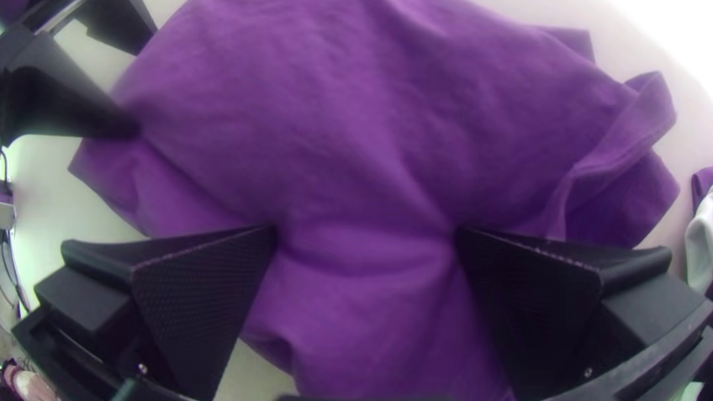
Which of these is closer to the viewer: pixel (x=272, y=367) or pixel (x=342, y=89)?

Pixel (x=342, y=89)

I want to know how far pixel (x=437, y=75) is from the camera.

About 8.0cm

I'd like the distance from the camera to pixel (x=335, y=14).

About 8.0cm

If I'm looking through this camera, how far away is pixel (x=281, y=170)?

About 8.9cm

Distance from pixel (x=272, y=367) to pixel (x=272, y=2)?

About 17.5cm

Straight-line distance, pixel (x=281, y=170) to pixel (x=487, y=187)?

About 6.6cm

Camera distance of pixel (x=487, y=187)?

About 8.7cm

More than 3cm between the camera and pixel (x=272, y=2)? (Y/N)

Y

